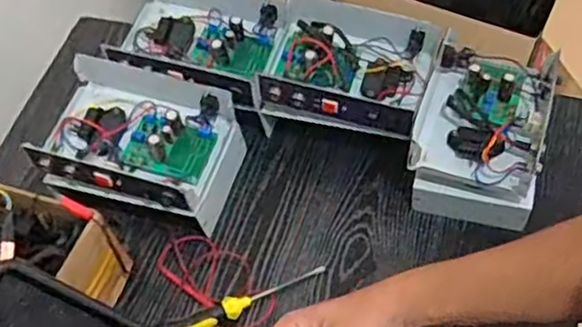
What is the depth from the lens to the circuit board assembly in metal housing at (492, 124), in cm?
85.5
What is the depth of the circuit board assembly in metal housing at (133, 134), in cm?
83.2
